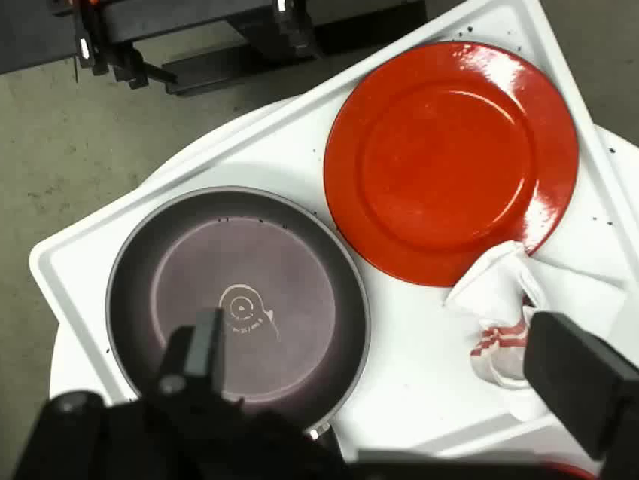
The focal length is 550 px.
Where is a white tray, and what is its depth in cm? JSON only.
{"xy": [421, 406], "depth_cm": 67.0}
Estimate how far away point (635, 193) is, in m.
0.569
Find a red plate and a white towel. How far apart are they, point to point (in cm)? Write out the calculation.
Red plate: at (451, 150), depth ~ 58.7 cm
White towel: at (511, 287), depth ~ 56.3 cm
Offset across the image ~ 15.5 cm
Depth offset = 58.7 - 56.3 = 2.4 cm
Straight-line distance = sqrt(offset across the image**2 + depth offset**2) = sqrt(15.5**2 + 2.4**2) = 15.7 cm
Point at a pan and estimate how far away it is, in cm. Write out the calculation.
Location: (229, 249)
Opposite edges: (112, 271), (368, 331)
Span in pixels = sqrt((368 - 112)**2 + (331 - 271)**2) = 263 px
True span ~ 30.4 cm
Distance = focal length * true span / span in pixels = 550 * 30.4 / 263 = 63.6 cm
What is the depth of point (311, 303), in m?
0.661
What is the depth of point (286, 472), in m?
0.086
